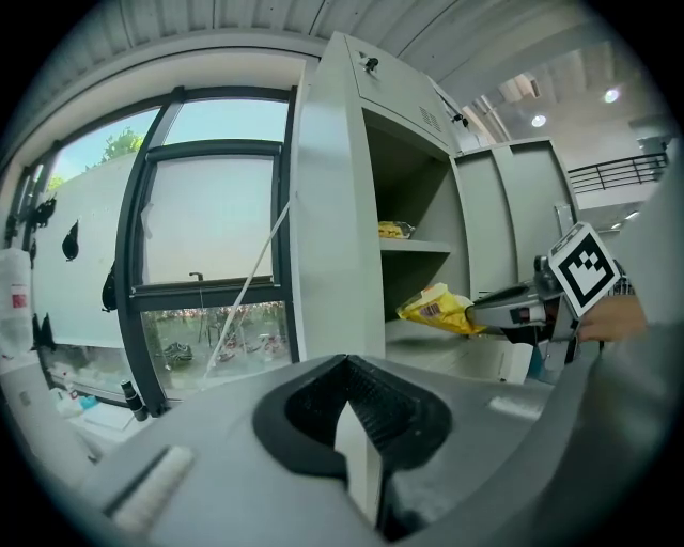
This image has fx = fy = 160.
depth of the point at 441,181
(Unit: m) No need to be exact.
Around 0.33 m

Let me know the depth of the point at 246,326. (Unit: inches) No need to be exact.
Around 32 in

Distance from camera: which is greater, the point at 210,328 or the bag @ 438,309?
The point at 210,328

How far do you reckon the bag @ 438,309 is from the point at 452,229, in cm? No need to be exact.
Around 25 cm

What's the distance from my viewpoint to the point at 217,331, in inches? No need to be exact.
Around 28 in

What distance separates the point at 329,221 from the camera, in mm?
Around 245 mm

